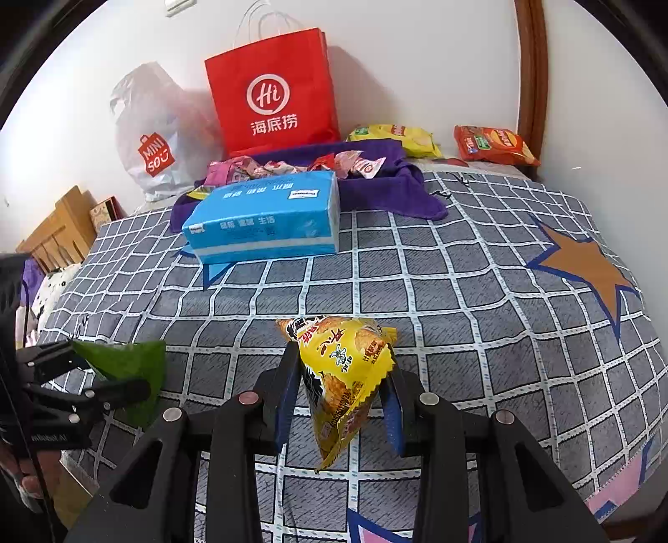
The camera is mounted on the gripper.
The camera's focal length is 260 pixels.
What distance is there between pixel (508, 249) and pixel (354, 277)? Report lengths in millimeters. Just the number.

162

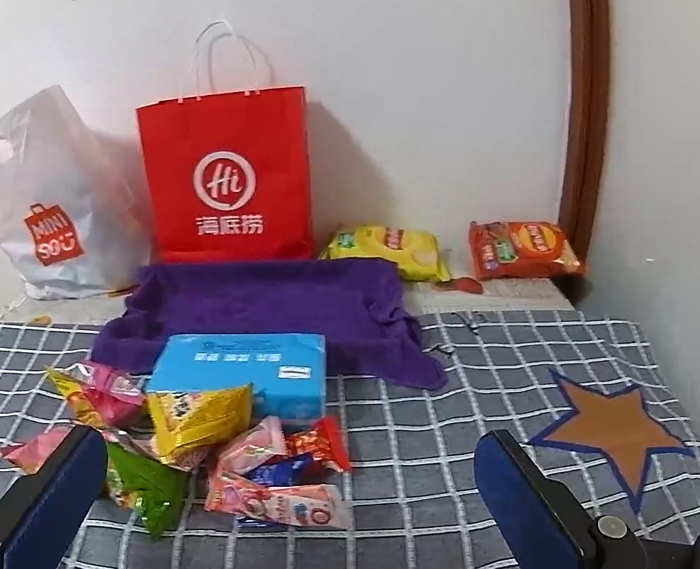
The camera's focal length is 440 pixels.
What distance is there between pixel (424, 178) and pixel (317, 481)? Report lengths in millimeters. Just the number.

522

